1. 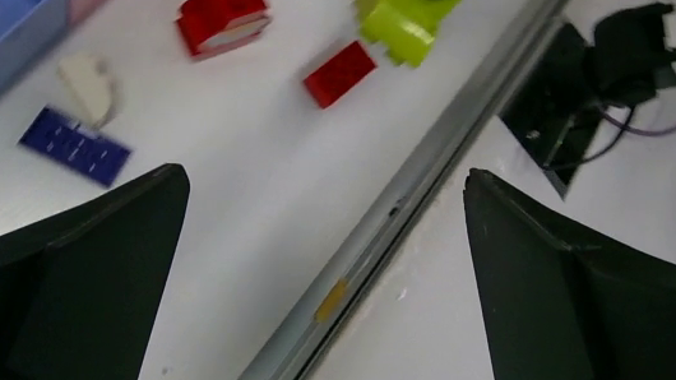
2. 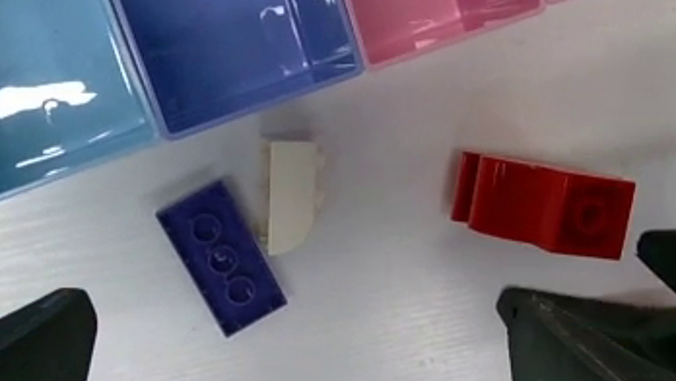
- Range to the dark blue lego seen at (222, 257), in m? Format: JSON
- {"estimate_m": 0.334}
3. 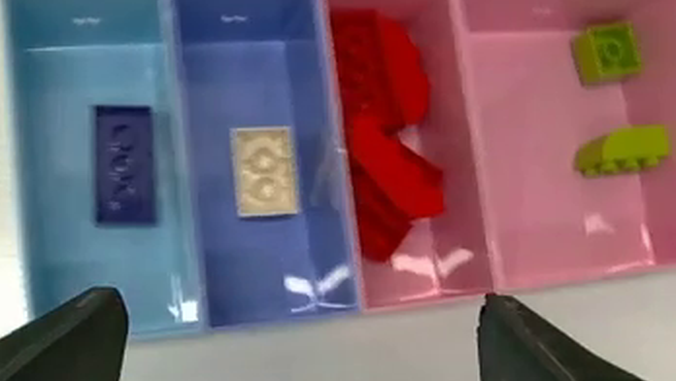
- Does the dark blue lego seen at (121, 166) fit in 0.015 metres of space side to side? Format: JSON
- {"estimate": false}
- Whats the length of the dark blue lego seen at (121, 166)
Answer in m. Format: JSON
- {"estimate_m": 0.061}
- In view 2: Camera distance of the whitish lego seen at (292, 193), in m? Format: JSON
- {"estimate_m": 0.314}
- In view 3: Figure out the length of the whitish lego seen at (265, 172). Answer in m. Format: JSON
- {"estimate_m": 0.049}
